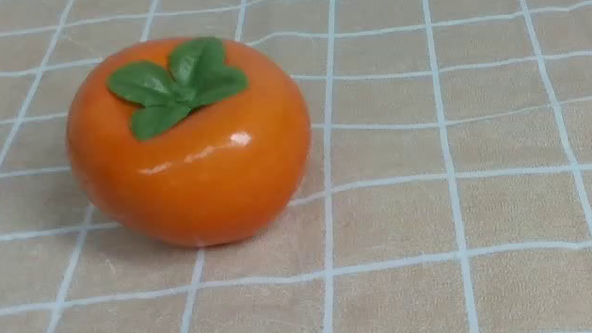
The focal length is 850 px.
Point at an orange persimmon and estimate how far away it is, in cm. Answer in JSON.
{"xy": [189, 145], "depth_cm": 28.0}
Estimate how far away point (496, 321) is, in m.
0.28
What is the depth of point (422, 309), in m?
0.28
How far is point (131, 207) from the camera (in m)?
0.28
